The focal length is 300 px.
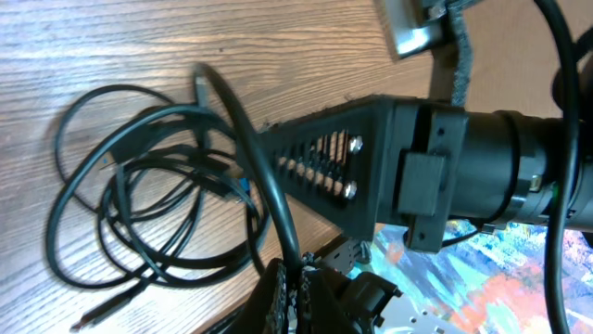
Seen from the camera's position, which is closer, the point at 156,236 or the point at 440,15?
the point at 440,15

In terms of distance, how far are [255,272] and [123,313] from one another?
0.178 m

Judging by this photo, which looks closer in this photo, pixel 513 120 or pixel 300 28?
pixel 513 120

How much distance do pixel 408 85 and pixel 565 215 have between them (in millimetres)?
581

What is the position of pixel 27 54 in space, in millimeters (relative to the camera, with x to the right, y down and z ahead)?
(-226, -95, 250)

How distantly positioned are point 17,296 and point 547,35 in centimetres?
92.0

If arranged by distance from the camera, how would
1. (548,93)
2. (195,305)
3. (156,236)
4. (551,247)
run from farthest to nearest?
(548,93)
(195,305)
(156,236)
(551,247)

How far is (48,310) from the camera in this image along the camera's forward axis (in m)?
0.289

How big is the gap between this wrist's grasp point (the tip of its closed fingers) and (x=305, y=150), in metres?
0.061

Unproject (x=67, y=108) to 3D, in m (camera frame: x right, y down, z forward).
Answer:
(-0.211, -0.054, 0.273)

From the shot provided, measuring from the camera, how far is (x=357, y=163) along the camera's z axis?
133 mm

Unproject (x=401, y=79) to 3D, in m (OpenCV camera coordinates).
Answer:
(0.222, -0.188, 0.639)

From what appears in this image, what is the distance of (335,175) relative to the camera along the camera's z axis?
5.59 inches

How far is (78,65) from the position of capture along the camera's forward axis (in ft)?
0.895

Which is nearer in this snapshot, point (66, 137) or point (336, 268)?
point (66, 137)

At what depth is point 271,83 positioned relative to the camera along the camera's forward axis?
0.420 metres

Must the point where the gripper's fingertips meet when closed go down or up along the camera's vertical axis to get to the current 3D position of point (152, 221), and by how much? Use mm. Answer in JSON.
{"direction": "down", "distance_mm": 27}

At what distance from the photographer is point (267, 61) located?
0.408m

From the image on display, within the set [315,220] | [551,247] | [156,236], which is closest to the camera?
[551,247]

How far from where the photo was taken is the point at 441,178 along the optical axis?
12.3 centimetres

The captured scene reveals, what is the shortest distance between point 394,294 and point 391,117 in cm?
33.7

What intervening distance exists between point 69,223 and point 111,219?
36 mm

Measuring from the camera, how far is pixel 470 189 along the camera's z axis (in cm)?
13.8

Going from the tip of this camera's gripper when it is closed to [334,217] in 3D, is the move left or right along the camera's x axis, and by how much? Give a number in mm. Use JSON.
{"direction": "right", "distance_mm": 18}

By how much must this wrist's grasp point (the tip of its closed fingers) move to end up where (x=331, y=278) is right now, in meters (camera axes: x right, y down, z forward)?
(0.051, 0.130, 0.348)

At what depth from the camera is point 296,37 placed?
1.424 feet

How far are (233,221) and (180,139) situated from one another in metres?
0.138
